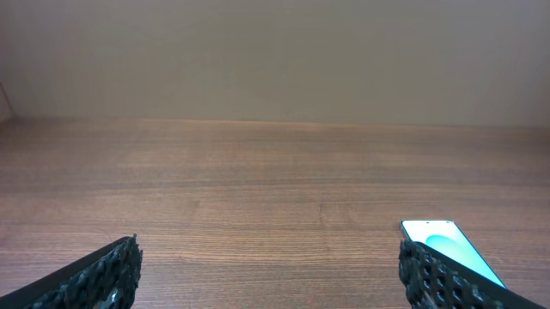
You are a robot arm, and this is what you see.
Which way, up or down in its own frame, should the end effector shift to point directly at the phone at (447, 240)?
Down

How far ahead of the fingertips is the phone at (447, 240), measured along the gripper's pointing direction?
~17.6 centimeters

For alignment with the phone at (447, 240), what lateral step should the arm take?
Right by 20.2 centimeters

